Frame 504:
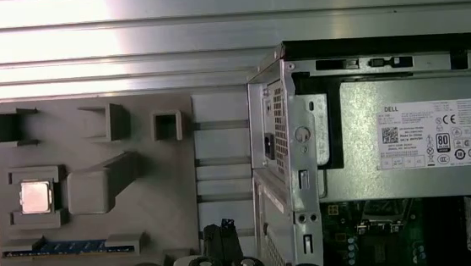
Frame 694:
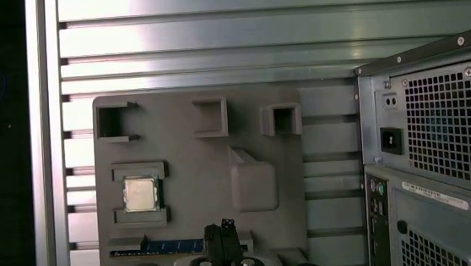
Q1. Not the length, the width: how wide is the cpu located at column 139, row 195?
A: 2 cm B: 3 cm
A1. B

